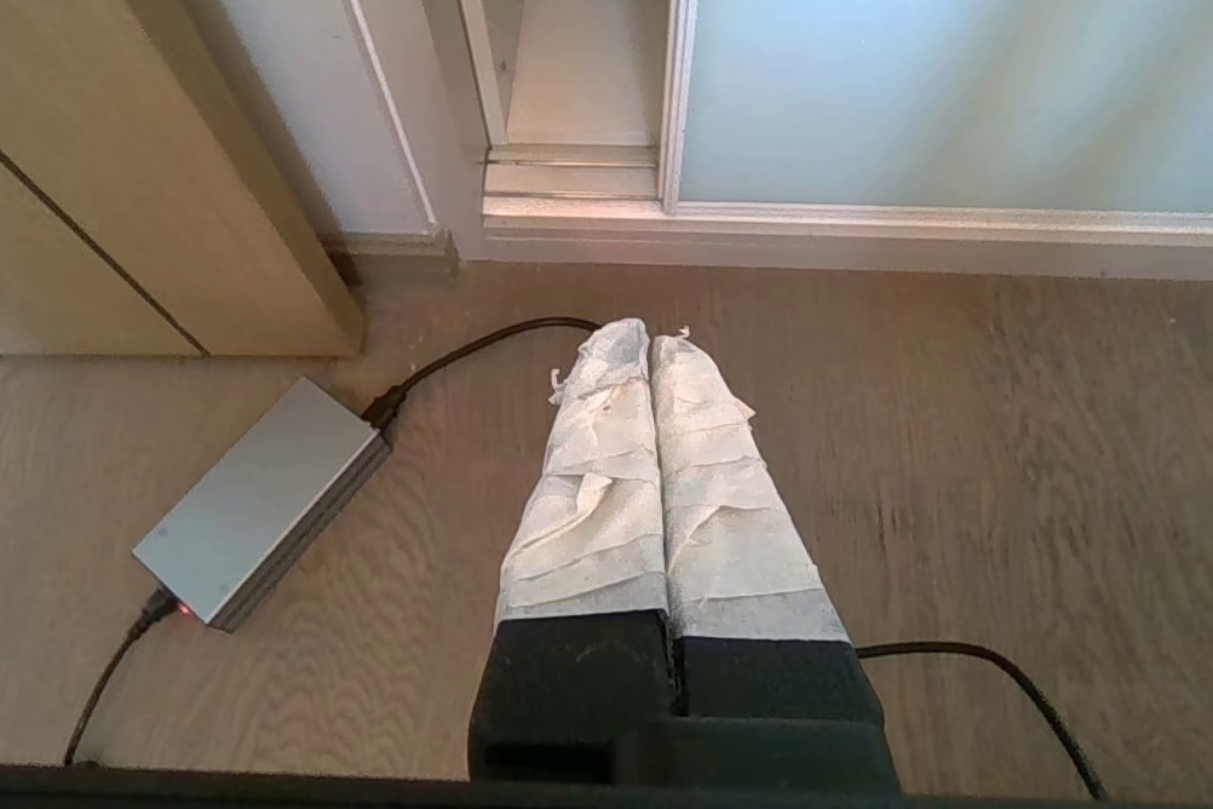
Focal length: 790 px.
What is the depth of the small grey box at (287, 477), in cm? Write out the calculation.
True span ≈ 20.6 cm
Edge pixels: (177, 596), (349, 412)
Apparent span = √((349 - 177)² + (596 - 412)²) = 252 px
Distance = focal length × true span / apparent span = 790 × 20.6 / 252 = 64.6 cm
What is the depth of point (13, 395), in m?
0.809
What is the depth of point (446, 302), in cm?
83.3
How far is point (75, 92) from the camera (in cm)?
45.9
